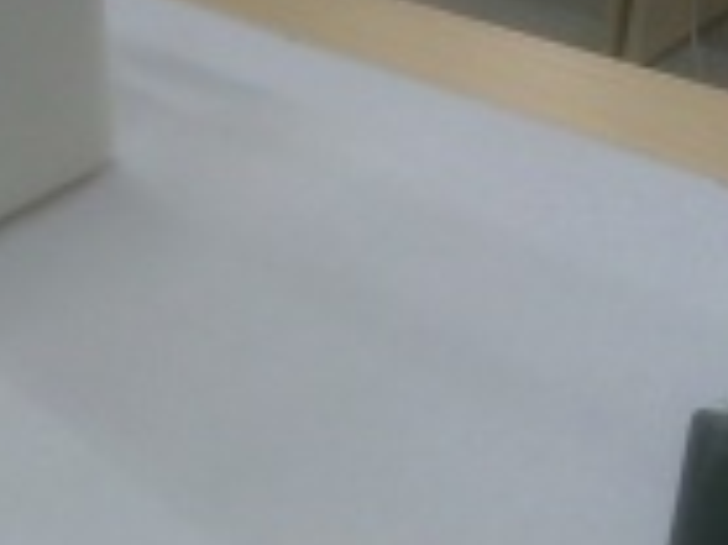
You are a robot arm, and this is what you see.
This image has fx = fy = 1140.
1. Which has more distance from the camera: the surface at <379, 395> or the surface at <552, 238>?
A) the surface at <552, 238>
B) the surface at <379, 395>
A
2. Which has more distance from the camera: the surface at <437, 170> or the surface at <468, 542>?
A) the surface at <468, 542>
B) the surface at <437, 170>
B
3. Which has more distance from the camera: the surface at <463, 102> or the surface at <699, 60>?
A) the surface at <463, 102>
B) the surface at <699, 60>
B
